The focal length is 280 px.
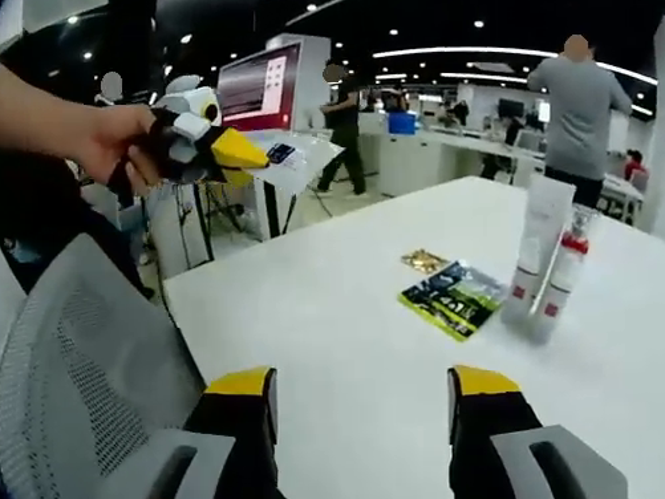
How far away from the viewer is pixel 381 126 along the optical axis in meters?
3.215

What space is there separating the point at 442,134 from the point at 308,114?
2275mm

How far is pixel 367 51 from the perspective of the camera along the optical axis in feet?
15.470

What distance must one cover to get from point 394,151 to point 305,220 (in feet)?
4.124

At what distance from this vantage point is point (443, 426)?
20.2 centimetres

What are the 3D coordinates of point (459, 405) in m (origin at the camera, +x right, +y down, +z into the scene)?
(0.039, 0.049, 0.072)

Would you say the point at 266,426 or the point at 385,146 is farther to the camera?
the point at 385,146

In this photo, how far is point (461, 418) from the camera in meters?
0.066

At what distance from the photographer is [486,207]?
711 millimetres

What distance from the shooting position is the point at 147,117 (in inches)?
8.35

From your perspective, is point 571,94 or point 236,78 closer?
point 236,78

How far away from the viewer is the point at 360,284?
416 millimetres

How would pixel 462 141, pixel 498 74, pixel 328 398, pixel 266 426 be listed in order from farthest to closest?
1. pixel 498 74
2. pixel 462 141
3. pixel 328 398
4. pixel 266 426

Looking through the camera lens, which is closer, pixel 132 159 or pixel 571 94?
pixel 132 159

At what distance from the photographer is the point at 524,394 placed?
0.210 m

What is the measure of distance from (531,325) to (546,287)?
6.5 centimetres

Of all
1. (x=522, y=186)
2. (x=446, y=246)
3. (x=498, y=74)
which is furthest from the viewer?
(x=498, y=74)

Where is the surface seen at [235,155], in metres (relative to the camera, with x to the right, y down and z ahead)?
(-0.078, -0.073, 0.205)

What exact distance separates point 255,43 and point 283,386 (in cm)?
562.6

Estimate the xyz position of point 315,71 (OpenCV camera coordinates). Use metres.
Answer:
(-0.372, -3.054, 4.126)

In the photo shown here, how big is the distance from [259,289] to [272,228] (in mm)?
512

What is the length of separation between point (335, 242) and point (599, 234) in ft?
2.475

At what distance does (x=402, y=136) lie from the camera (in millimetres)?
2815
